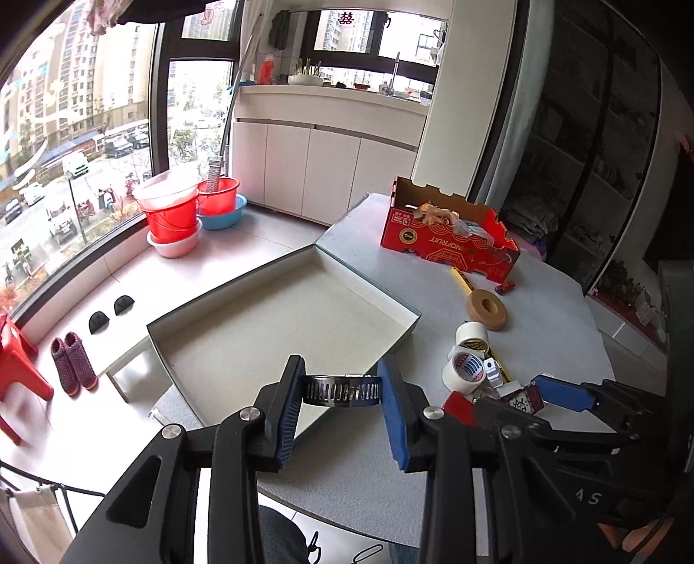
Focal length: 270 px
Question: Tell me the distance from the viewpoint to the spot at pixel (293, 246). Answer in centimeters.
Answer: Approx. 143.8cm

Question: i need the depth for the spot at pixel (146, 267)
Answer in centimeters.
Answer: Approx. 113.7cm

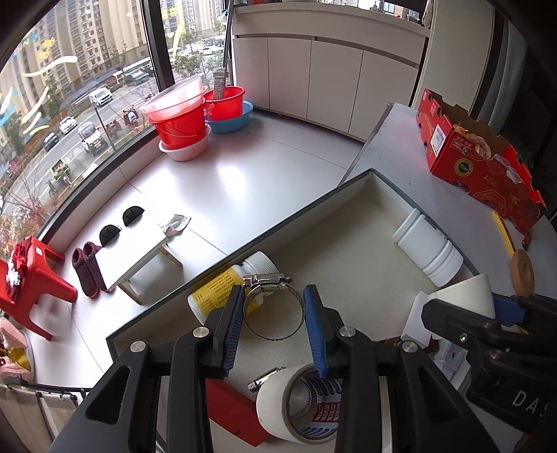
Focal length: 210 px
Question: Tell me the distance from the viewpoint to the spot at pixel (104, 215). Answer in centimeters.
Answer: Approx. 93.7cm

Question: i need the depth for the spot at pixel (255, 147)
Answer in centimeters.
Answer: Approx. 116.3cm

